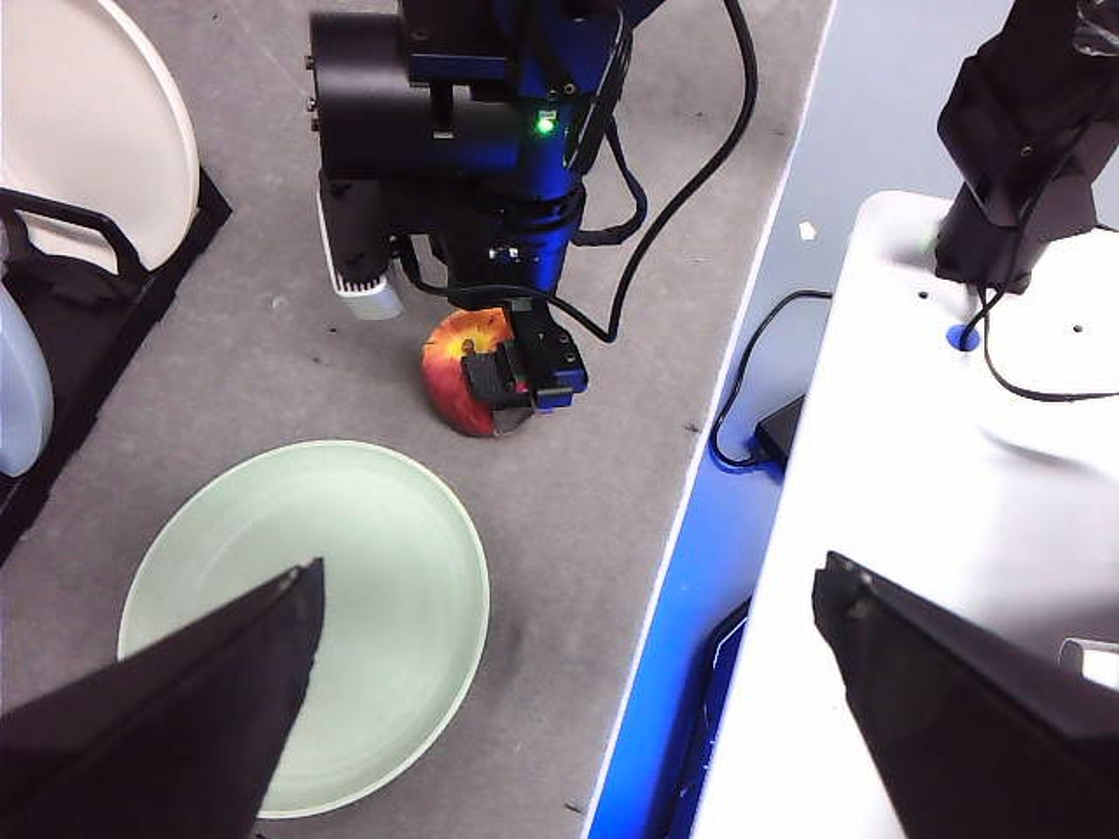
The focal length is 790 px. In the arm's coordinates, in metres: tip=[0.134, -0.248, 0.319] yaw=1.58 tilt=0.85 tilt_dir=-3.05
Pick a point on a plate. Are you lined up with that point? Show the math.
Plate: pixel (355, 506)
Where the gripper would land, going straight down: (633, 761)
Error right in the picture ~ -0.160 m
Error up in the picture ~ 0.140 m
Picture right, in the arm's axes = (cos(yaw), sin(yaw)) = (cos(1.58), sin(1.58)) = (-0.009, 1.000)
Picture up, in the arm's axes = (-sin(yaw), cos(yaw)) = (-1.000, -0.009)
Move = error right * picture right + error up * picture up = -0.160 * (-0.009, 1.000) + 0.140 * (-1.000, -0.009) = (-0.139, -0.161) m
Target = tip + move = (0.134, -0.248) + (-0.139, -0.161) = (-0.005, -0.409) m
Length of the move = sqrt((-0.139)**2 + (-0.161)**2) = 0.213 m
Lined up (within 0.02 m)? 0.213 >= 0.02, so no
